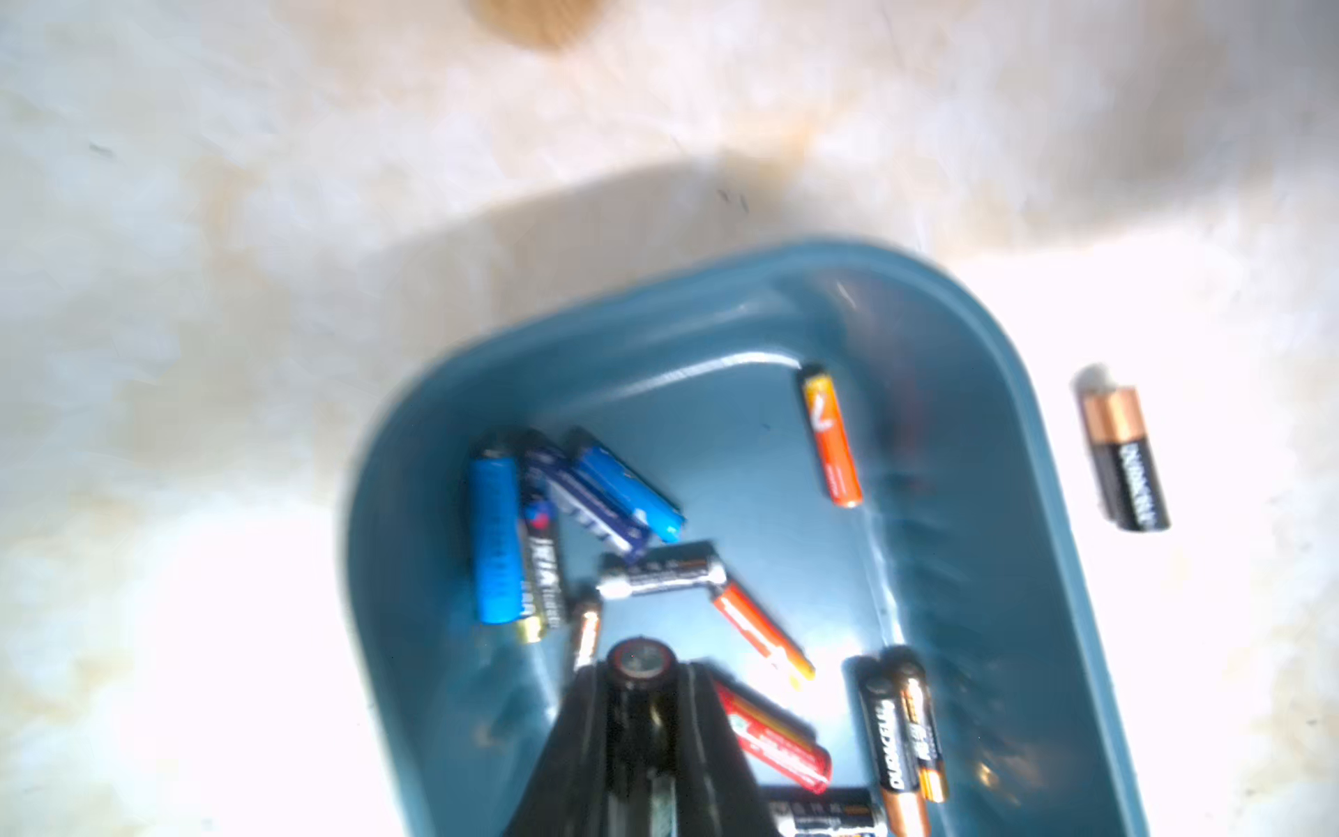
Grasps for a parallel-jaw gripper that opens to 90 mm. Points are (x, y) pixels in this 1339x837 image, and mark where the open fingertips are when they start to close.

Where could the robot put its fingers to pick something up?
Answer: [[1056, 490], [1186, 442]]

